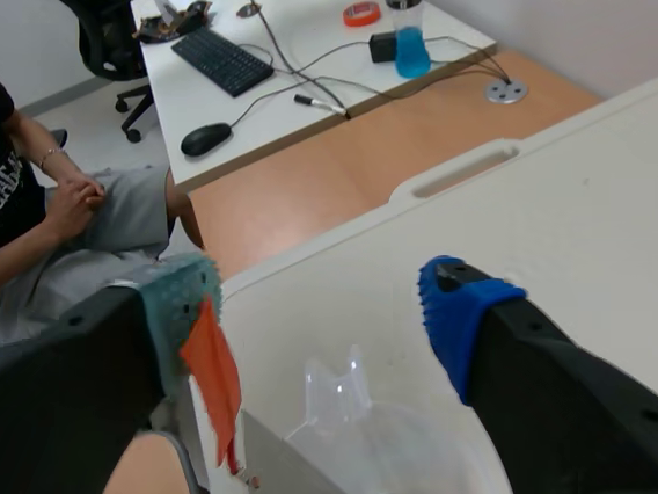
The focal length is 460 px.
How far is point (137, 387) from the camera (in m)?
0.10
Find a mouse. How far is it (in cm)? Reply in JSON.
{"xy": [202, 139], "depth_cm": 86.6}
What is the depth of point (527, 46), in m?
0.85
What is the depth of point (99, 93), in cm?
281.6
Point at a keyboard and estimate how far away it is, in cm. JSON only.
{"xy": [235, 70], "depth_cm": 103.2}
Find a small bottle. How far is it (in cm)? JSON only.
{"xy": [410, 21], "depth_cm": 82.6}
